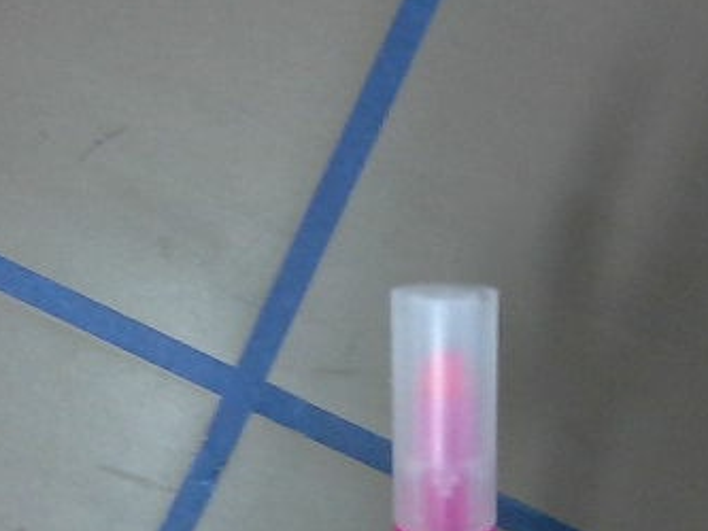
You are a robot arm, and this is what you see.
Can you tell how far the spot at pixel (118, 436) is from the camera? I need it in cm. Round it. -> 31 cm
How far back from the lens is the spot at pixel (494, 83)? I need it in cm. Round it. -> 29 cm
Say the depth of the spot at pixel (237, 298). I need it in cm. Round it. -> 30 cm
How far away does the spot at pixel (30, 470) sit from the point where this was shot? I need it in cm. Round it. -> 31 cm
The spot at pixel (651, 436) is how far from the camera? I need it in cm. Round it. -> 29 cm
